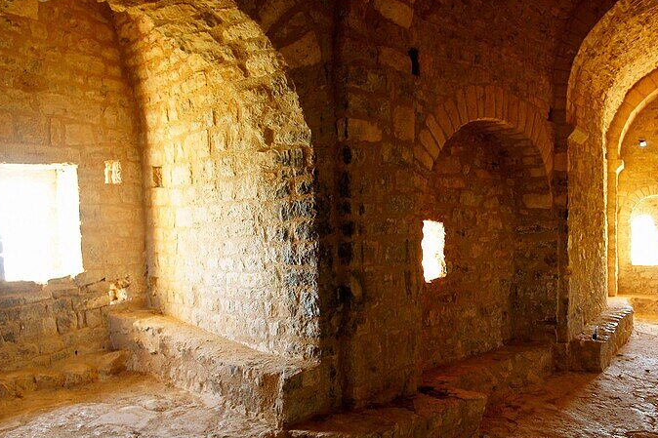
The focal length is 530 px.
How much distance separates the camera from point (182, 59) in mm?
4418

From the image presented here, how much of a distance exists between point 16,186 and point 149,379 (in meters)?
2.21

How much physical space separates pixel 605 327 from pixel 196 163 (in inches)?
224

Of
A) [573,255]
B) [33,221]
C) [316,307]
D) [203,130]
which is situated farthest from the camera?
[573,255]

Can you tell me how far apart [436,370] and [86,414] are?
3111mm

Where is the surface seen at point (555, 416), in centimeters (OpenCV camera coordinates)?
(224, 196, 493)

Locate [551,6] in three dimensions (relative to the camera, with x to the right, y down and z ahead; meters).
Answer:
(2.40, -2.28, 5.63)

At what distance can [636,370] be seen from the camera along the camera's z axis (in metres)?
6.28

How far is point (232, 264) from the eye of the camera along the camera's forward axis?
4185 mm

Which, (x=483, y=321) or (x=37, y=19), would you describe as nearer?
(x=37, y=19)

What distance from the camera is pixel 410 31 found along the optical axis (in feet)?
13.3

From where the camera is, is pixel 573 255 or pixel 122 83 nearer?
pixel 122 83

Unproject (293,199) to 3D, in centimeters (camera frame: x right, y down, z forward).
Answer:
(-23, -12, 365)

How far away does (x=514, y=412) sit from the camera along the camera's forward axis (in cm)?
504

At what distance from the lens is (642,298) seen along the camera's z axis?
32.3ft

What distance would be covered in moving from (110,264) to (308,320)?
2.57m

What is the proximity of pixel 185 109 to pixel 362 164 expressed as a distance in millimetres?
1826

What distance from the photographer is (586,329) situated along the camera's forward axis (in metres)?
6.61

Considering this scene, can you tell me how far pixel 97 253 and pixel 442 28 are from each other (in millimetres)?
3744

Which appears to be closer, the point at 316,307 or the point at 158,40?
the point at 316,307

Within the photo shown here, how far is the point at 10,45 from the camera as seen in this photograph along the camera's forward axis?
466cm

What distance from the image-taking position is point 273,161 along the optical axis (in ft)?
12.5

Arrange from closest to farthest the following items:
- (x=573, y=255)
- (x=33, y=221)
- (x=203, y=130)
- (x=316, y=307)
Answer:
(x=316, y=307) → (x=203, y=130) → (x=33, y=221) → (x=573, y=255)
